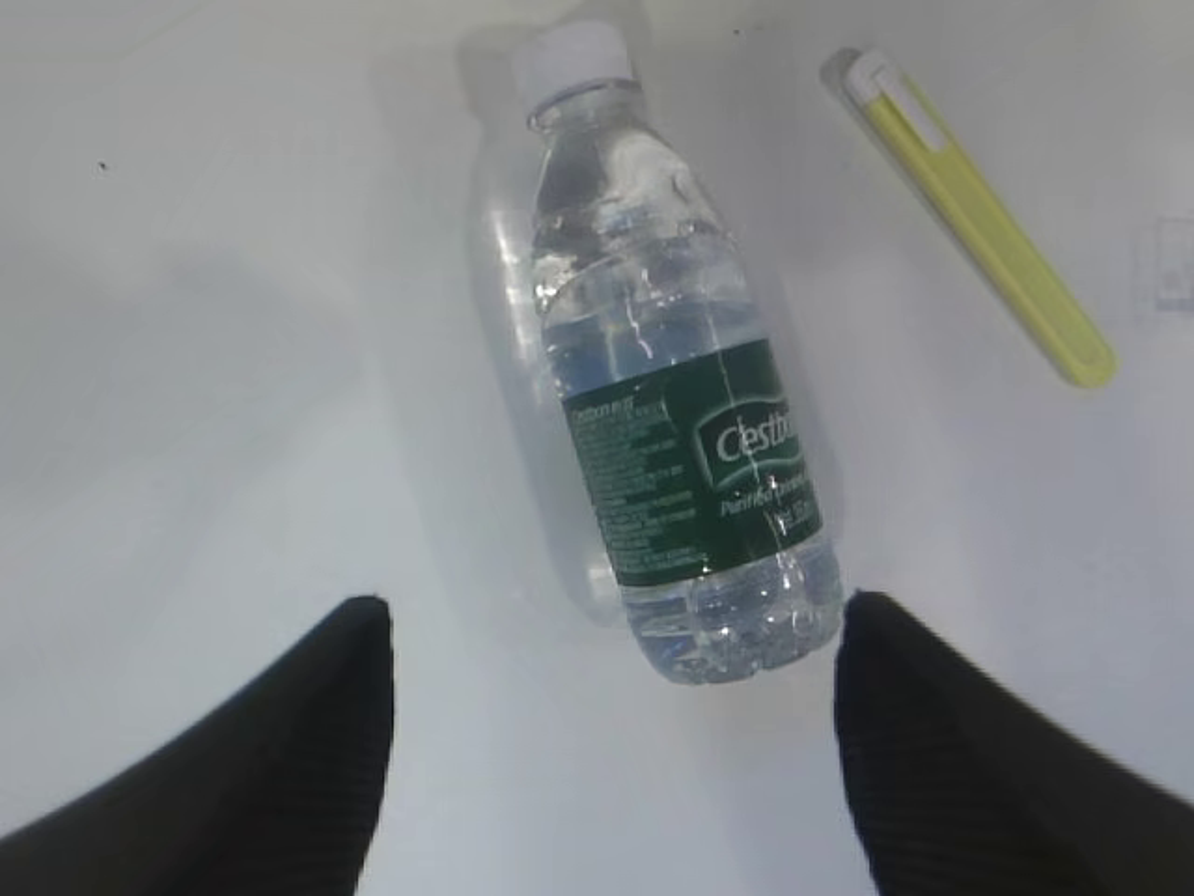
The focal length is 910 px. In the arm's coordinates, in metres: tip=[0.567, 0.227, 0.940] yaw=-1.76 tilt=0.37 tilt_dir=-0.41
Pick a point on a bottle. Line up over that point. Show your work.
Bottle: pixel (668, 387)
Where the gripper would land: (562, 514)
Offset right in the picture ≈ 0.023 m
Offset up in the picture ≈ 0.038 m
Picture right, in the arm's axes = (cos(yaw), sin(yaw)) = (cos(-1.76), sin(-1.76)) = (-0.188, -0.982)
Picture up, in the arm's axes = (-sin(yaw), cos(yaw)) = (0.982, -0.188)
Move = offset right · picture right + offset up · picture up = 0.023 · (-0.188, -0.982) + 0.038 · (0.982, -0.188) = (0.033, -0.030) m
Goal = tip + move = (0.567, 0.227) + (0.033, -0.030) = (0.600, 0.197) m
Length of the move = √(0.033² + (-0.030)²) = 0.045 m
Already lined up (within 0.02 m)? 0.045 ≥ 0.02, so no
